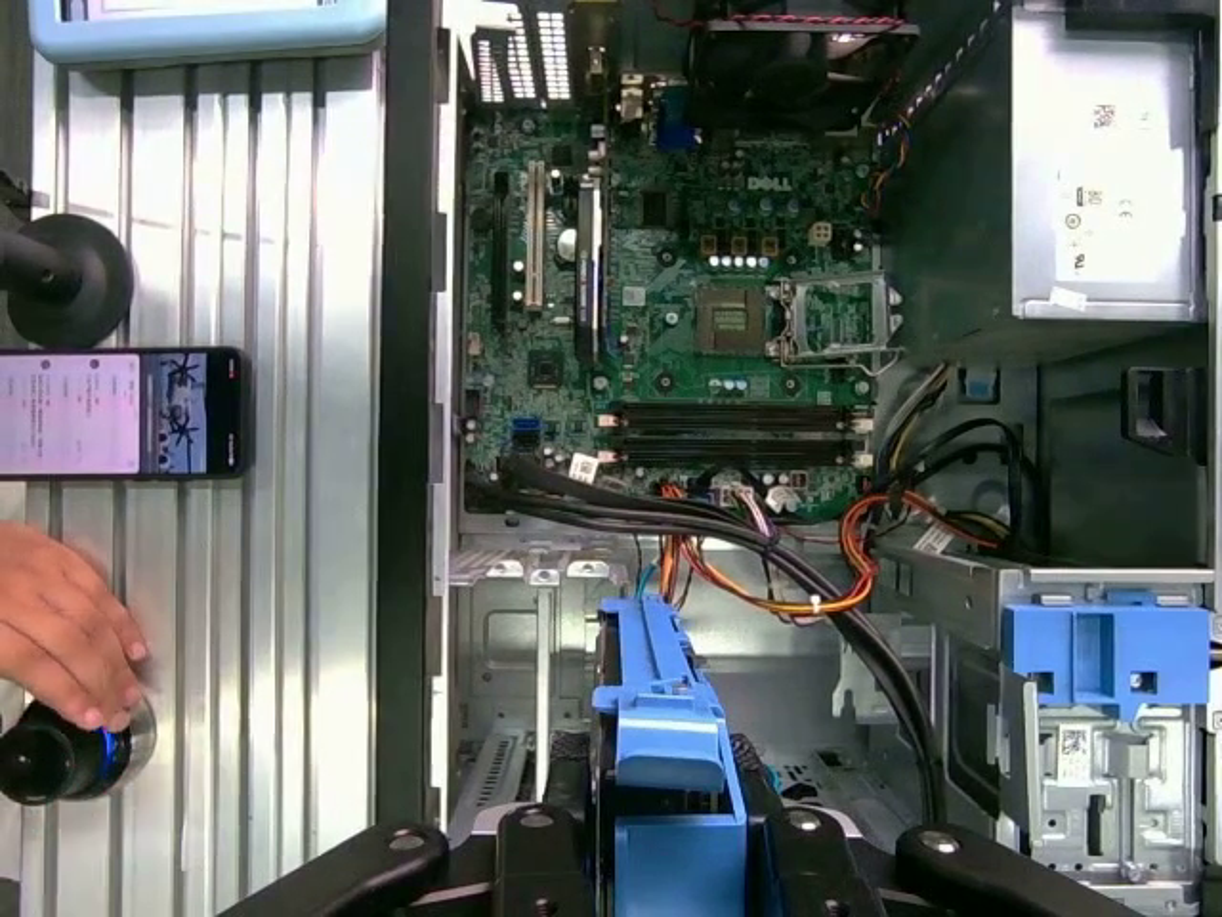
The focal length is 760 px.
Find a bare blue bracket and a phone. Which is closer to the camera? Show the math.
Bare blue bracket: at (1108, 660), depth ≈ 30.0 cm
Phone: at (115, 409), depth ≈ 45.1 cm
Compare the depths: 30.0 < 45.1
Answer: bare blue bracket
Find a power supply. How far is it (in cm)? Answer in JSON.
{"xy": [1108, 172], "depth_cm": 31.3}
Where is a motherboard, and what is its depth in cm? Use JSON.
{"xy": [707, 287], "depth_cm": 45.1}
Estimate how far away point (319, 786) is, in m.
0.460
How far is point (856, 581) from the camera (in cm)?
38.4
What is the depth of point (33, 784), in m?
0.407
